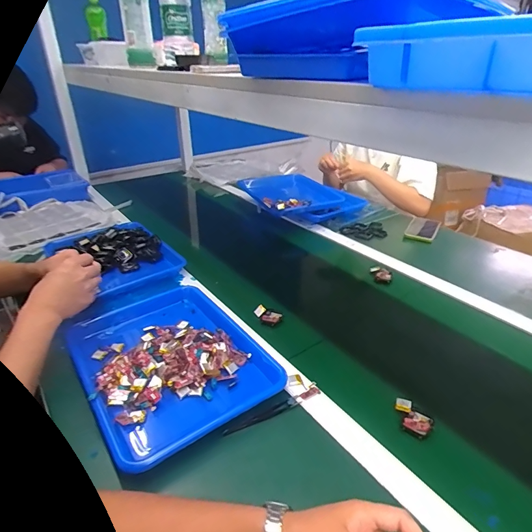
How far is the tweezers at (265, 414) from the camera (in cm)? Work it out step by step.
Edges: (223, 435), (296, 400)
Actual span across the line of sight ≈ 11.6 cm
Apparent span = √((296 − 223)² + (435 − 400)²) = 81 px
Focal length ≈ 380 px
Distance = focal length × actual span ÷ apparent span = 380 × 11.6 ÷ 81 = 54.4 cm
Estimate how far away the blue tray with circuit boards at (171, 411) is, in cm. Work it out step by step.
Edges: (115, 464), (281, 366)
Actual span across the line of sight ≈ 32.0 cm
Apparent span = √((281 − 115)² + (464 − 366)²) = 193 px
Distance = focal length × actual span ÷ apparent span = 380 × 32.0 ÷ 193 = 63.0 cm
